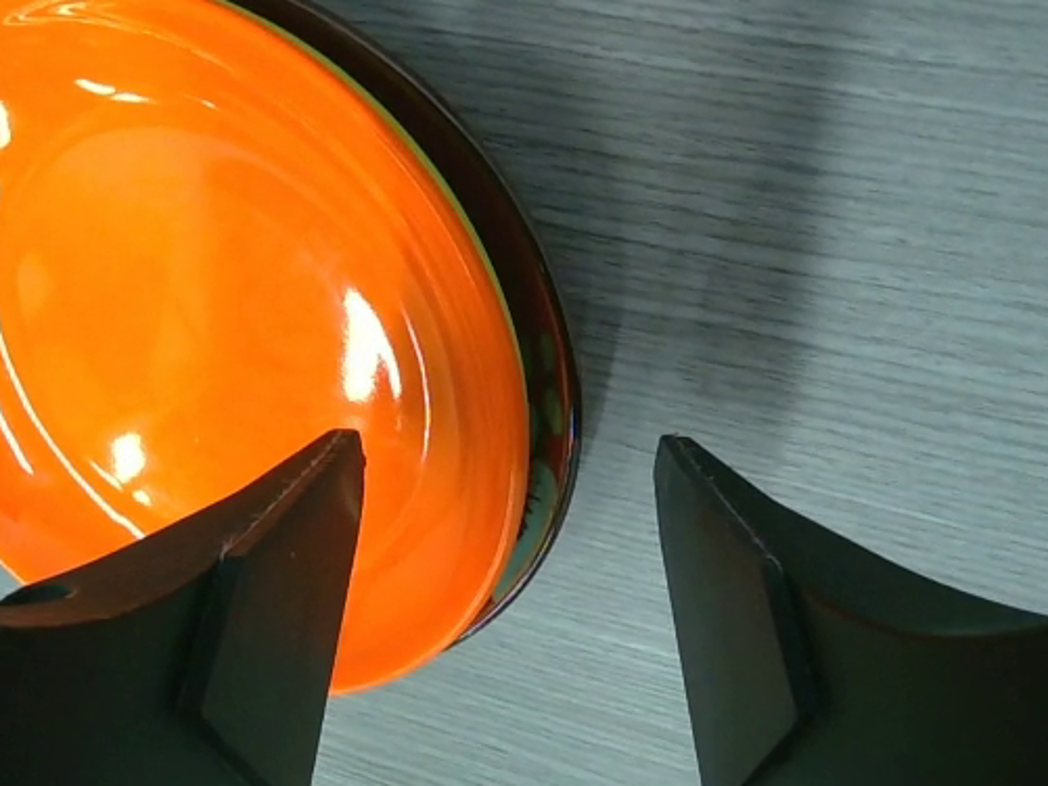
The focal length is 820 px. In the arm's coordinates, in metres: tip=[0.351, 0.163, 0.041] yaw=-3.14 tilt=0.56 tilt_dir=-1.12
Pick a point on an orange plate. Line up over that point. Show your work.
Orange plate: pixel (155, 258)
Spot straight below the gripper: (504, 448)
Offset right in the picture ≈ -0.074 m
Offset up in the picture ≈ 0.029 m
Picture right, in the arm's axes = (cos(yaw), sin(yaw)) = (cos(-3.14), sin(-3.14)) = (-1.000, -0.002)
Picture up, in the arm's axes = (-sin(yaw), cos(yaw)) = (0.002, -1.000)
Move = offset right * picture right + offset up * picture up = -0.074 * (-1.000, -0.002) + 0.029 * (0.002, -1.000) = (0.074, -0.029) m
Target = tip + move = (0.351, 0.163) + (0.074, -0.029) = (0.425, 0.134) m
Length of the move = sqrt(0.074^2 + (-0.029)^2) = 0.079 m
Lined up to begin with (within 0.02 m)? 0.079 >= 0.02, so no
